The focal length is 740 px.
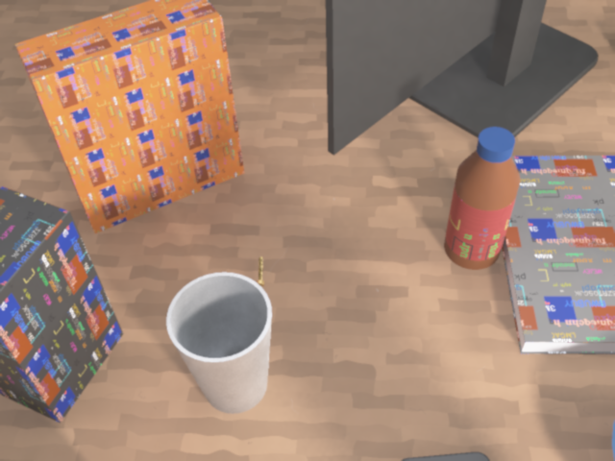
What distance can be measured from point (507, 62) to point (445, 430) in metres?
0.438

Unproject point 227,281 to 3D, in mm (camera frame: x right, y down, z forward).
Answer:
(-64, 41, 589)

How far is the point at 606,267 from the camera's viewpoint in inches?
27.08

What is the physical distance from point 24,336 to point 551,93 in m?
0.629

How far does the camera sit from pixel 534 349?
0.655 metres

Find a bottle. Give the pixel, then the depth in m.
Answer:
(482, 201), 0.640 m

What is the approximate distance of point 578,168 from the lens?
767 millimetres

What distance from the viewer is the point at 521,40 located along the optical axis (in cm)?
83.1

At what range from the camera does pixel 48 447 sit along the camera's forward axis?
61.8 centimetres

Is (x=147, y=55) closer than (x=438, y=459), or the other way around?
(x=438, y=459)

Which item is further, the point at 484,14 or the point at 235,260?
the point at 484,14

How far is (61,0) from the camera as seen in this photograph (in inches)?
40.42

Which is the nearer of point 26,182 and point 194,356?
point 194,356

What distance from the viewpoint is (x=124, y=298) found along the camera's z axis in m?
0.710

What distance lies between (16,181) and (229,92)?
0.897 ft

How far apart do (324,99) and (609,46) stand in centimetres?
36.8

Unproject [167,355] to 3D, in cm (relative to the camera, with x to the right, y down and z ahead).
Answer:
(-12.7, 11.3, 66.9)

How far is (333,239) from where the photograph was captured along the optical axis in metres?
0.746

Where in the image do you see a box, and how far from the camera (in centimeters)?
[48, 307], 56.1 centimeters
